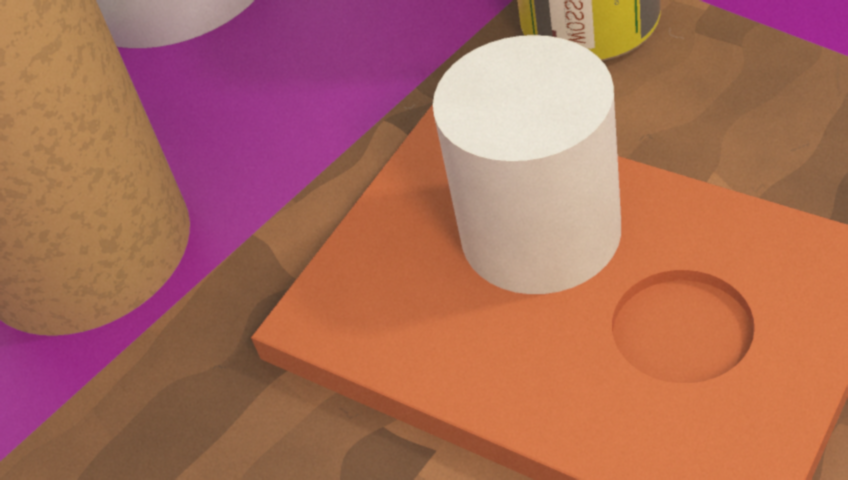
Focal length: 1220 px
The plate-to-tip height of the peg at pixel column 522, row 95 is 5.9 cm.
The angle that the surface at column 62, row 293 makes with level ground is 89 degrees.
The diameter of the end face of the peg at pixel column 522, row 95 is 5.1 cm.
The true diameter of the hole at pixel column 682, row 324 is 4.1 cm.
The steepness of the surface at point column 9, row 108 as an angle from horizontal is 89 degrees.
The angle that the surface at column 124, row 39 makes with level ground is 89 degrees.
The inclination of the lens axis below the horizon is 49 degrees.
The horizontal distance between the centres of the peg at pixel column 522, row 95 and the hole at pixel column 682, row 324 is 5.7 cm.
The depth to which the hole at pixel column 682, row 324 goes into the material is 0.5 cm.
